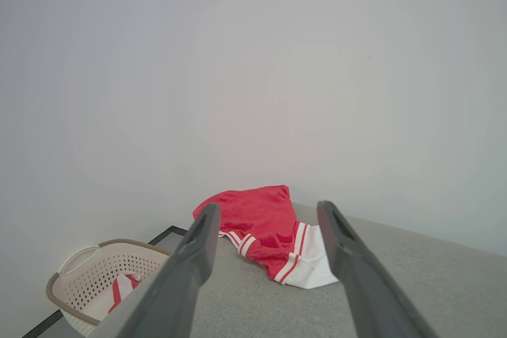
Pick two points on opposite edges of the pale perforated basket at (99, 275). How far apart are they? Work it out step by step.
Physical span ≈ 24.8 cm
Edges: (62, 312), (135, 241)
Span in the image = √((135 − 62)² + (312 − 241)²) = 102 px
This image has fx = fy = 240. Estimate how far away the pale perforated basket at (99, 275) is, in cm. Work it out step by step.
Depth = focal length × physical span ÷ span in the image = 240 × 24.8 ÷ 102 = 58.4 cm
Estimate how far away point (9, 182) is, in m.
0.476
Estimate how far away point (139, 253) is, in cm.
73.3
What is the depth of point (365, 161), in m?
0.632
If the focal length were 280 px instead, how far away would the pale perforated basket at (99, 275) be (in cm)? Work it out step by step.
Depth = focal length × physical span ÷ span in the image = 280 × 24.8 ÷ 102 = 68.1 cm
